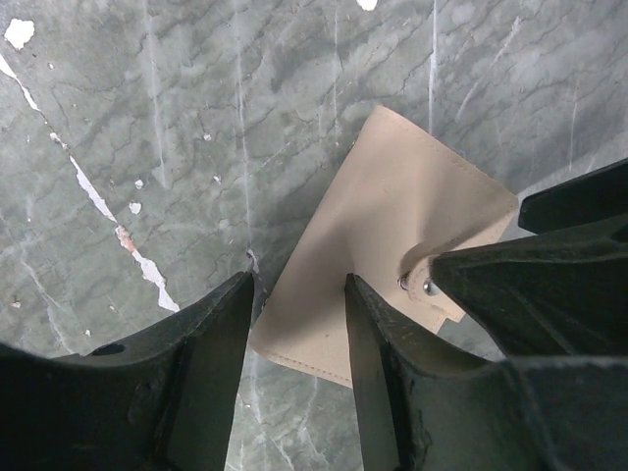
Input: Is the camera more than 20 centimetres away from the spot at x=447, y=85? Write 1 for yes and 0 for no.
Output: 0
Input: Which is the far one, the spot at x=364, y=56 or the spot at x=602, y=152?
Output: spot at x=602, y=152
Input: Camera distance of the spot at x=237, y=262, in centimetres? Number only.
Output: 15.3
Input: In this picture, how far from the camera is the spot at x=535, y=17, in centimetres? Number only.
Output: 15.6
Input: Is the spot at x=182, y=241 nearer than 30 centimetres to the camera or not? Write 1 for yes and 0 for no.
Output: 1
Input: Distance from the spot at x=57, y=165 to the spot at x=364, y=56, in centimetres? Number only.
Output: 11.4
Input: What's the depth to the spot at x=57, y=165, in centimetres? Number only.
Output: 12.5
